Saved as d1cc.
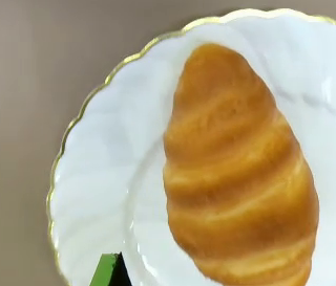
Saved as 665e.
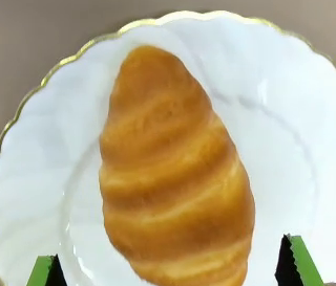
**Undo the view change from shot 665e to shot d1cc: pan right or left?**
right

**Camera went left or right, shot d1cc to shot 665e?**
right

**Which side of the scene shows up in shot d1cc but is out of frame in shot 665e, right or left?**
left

